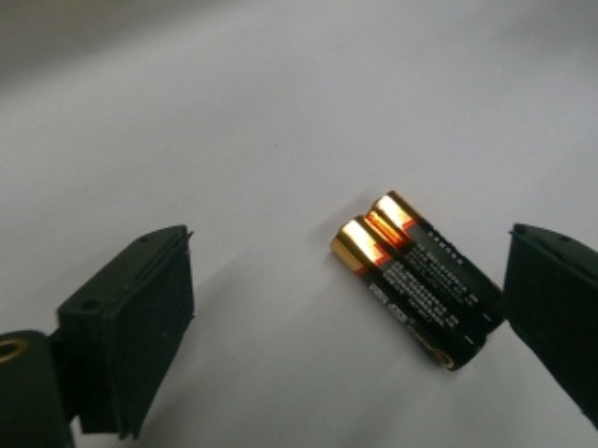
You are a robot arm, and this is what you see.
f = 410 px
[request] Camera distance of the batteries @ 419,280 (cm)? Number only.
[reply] 11.7
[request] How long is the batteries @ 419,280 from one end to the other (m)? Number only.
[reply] 0.050
